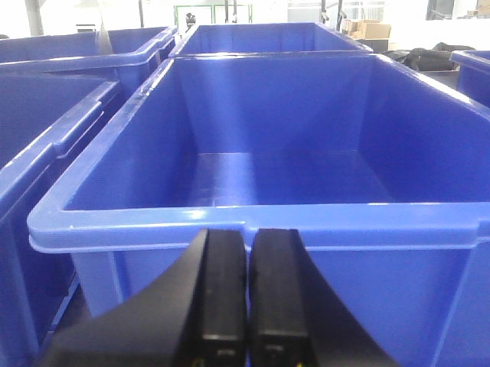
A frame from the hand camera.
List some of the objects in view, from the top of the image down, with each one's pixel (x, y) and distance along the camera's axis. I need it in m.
1. blue plastic bin: [201, 40], 1.042 m
2. blue plastic bin: [137, 53], 0.521 m
3. blue plastic bin: [473, 81], 0.572 m
4. blue plastic bin: [46, 121], 0.528 m
5. blue plastic bin: [381, 167], 0.567 m

